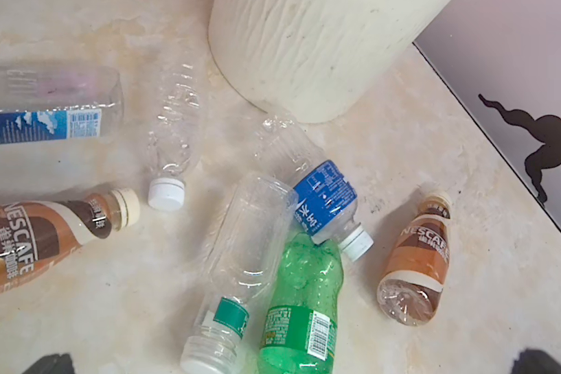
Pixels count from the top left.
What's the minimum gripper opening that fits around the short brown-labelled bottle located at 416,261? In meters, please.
Around 0.058 meters across.
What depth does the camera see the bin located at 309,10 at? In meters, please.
Roughly 0.427 meters.
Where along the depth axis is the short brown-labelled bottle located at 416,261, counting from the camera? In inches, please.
17.8 inches.
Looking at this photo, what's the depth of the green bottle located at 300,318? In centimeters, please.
It's roughly 37.4 centimeters from the lens.
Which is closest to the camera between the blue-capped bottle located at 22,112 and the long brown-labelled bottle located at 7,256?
The long brown-labelled bottle, it seems.
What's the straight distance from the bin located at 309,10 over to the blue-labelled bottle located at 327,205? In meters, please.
Somewhere around 0.176 meters.
